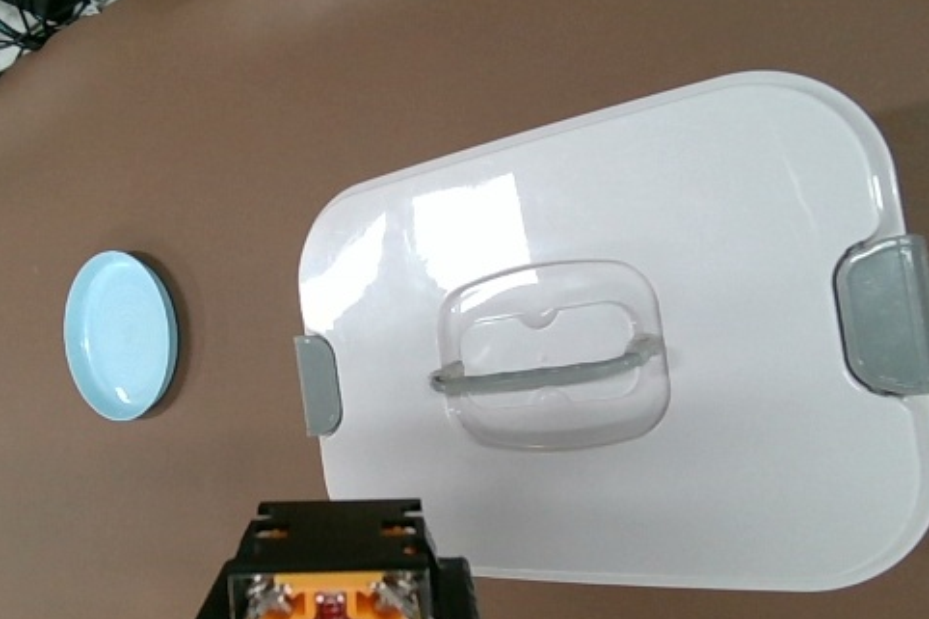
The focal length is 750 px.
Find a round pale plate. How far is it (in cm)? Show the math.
Pixel: (122, 340)
Edges: (120, 253), (120, 419)
Span in the image = 419 − 253 = 166 px
True span ≈ 18.1 cm
Distance = focal length × true span ÷ span in the image = 750 × 18.1 ÷ 166 = 81.8 cm
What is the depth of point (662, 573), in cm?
36.6
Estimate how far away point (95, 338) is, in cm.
83.8
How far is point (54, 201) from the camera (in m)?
0.880
